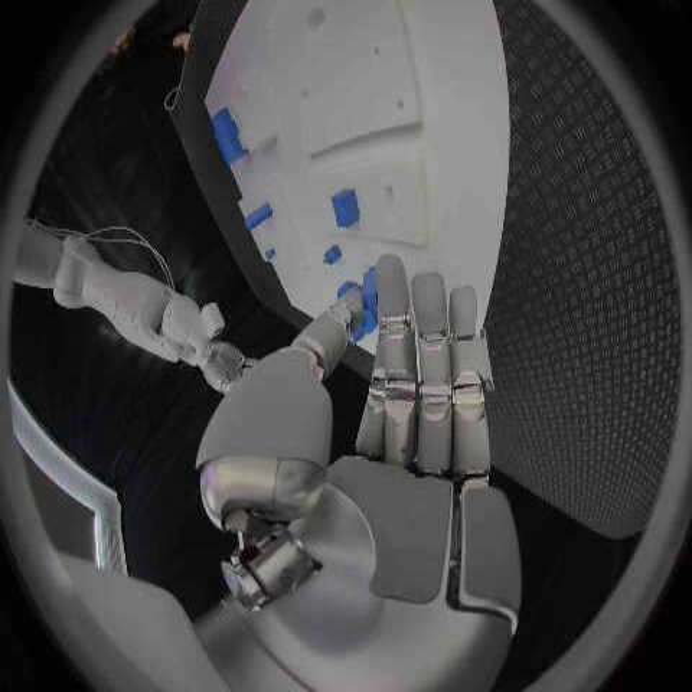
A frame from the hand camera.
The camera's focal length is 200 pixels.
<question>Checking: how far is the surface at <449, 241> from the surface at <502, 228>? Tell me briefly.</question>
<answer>The real-world distance between the surface at <449, 241> and the surface at <502, 228> is approximately 39 mm.</answer>
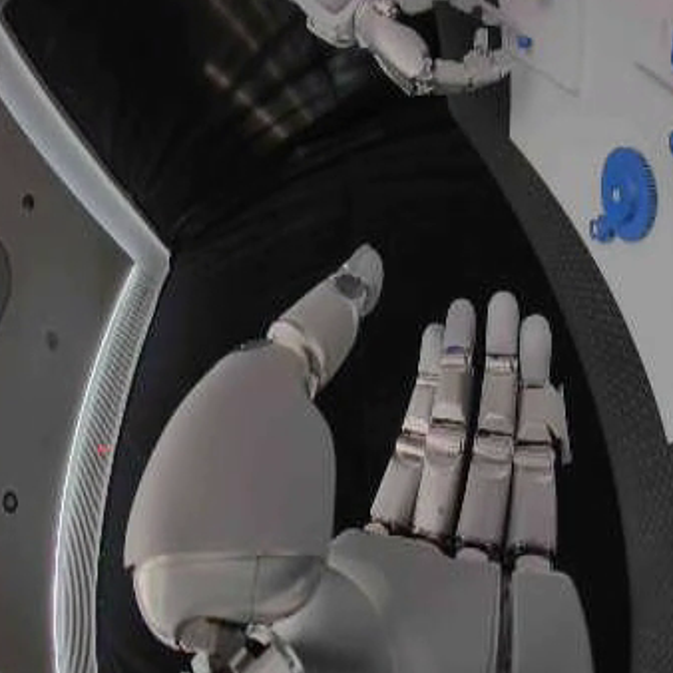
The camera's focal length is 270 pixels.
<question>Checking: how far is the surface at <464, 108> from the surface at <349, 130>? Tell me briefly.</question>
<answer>The real-world distance between the surface at <464, 108> and the surface at <349, 130> is approximately 835 mm.</answer>
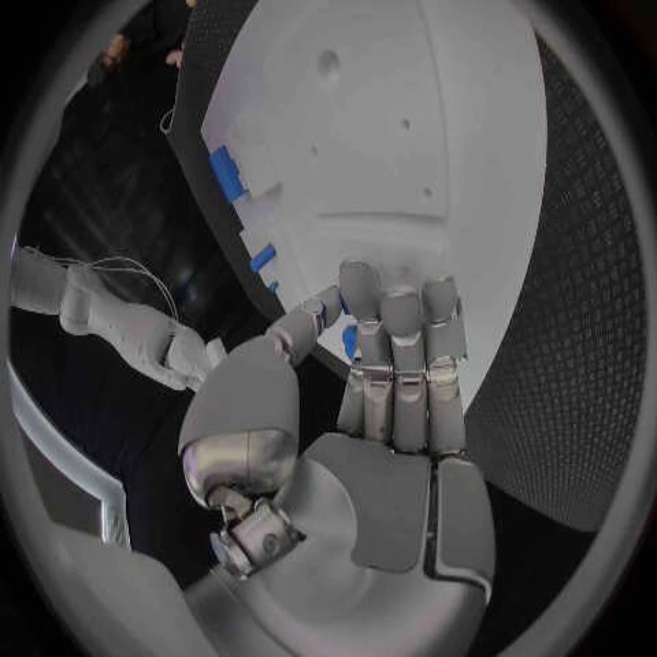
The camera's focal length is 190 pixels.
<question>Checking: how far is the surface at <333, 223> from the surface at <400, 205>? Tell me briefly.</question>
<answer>The real-world distance between the surface at <333, 223> and the surface at <400, 205> is approximately 71 mm.</answer>
